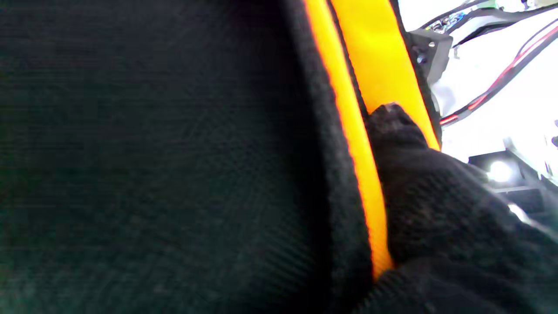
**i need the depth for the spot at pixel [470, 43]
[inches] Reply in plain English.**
The spot at pixel [470, 43] sits about 29.2 in away.

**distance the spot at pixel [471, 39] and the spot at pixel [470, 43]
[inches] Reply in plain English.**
Roughly 0.5 in in a straight line.

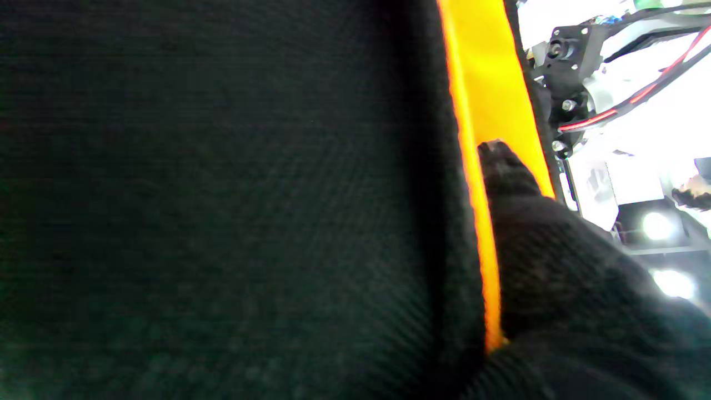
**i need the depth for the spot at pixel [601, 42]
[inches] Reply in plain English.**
The spot at pixel [601, 42] sits about 9.8 in away.

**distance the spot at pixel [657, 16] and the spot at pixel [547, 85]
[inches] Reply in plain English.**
Roughly 24.8 in in a straight line.

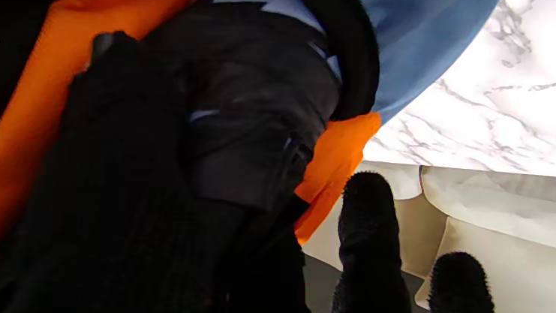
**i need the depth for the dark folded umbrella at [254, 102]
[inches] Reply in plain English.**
The dark folded umbrella at [254, 102] sits about 3.9 in away.

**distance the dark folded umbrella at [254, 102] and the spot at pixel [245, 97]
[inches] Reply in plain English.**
Roughly 0.1 in in a straight line.

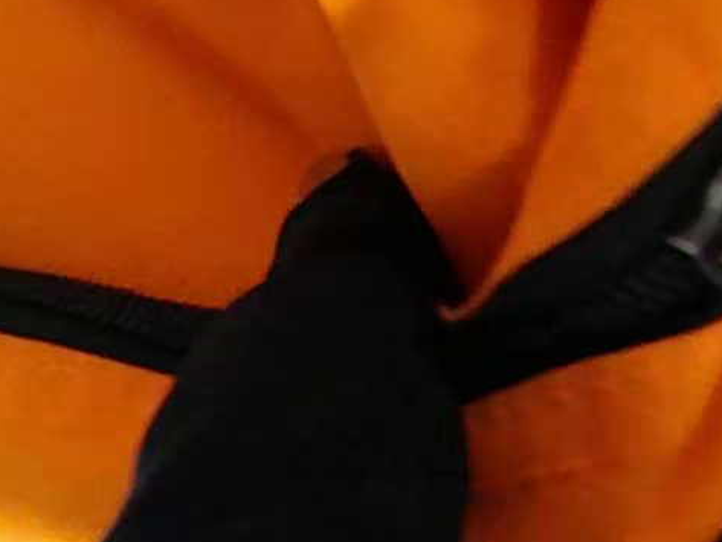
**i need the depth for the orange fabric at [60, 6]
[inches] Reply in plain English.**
The orange fabric at [60, 6] sits about 5.7 in away.

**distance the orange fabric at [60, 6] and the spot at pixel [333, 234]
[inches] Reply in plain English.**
Roughly 3.0 in in a straight line.

